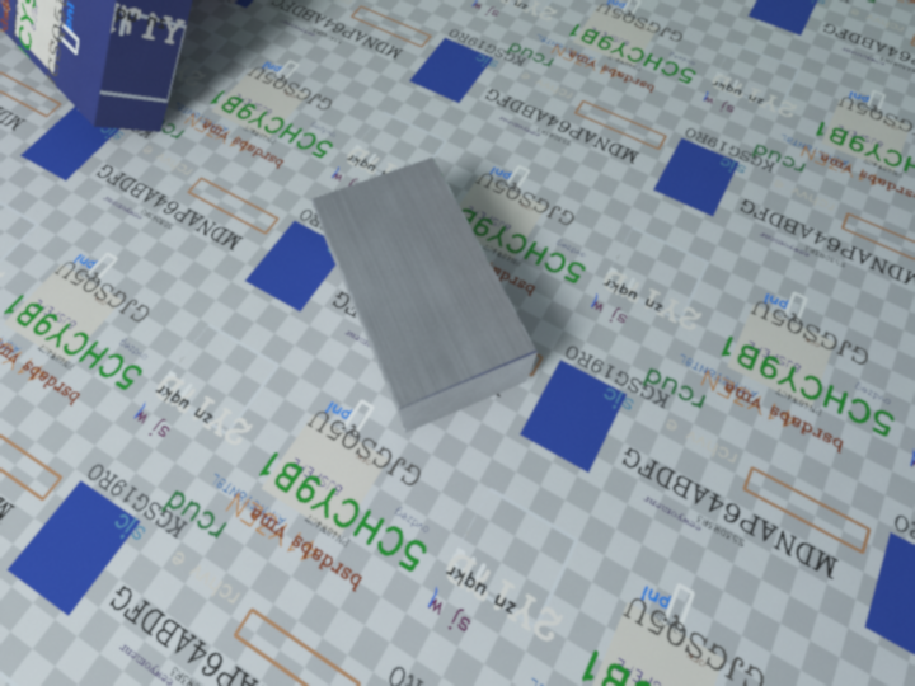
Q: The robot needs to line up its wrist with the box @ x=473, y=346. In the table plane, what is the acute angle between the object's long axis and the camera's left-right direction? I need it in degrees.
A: about 66 degrees
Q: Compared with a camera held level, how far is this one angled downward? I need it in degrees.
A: about 67 degrees
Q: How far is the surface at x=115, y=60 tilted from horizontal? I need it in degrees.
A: about 90 degrees
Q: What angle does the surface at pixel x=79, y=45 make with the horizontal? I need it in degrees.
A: about 48 degrees
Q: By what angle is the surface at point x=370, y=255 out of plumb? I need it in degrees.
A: about 90 degrees
